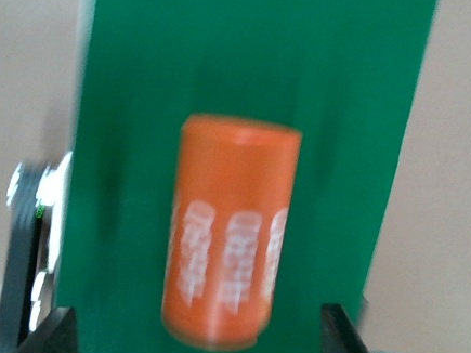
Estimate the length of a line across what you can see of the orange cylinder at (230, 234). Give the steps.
Real span: about 4.0 cm
Edges: (171, 225), (280, 243)
Span in pixels = sqrt((280 - 171)^2 + (243 - 225)^2) = 110 px
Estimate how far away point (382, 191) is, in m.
0.198
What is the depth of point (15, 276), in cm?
19.5
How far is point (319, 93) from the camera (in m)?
0.183
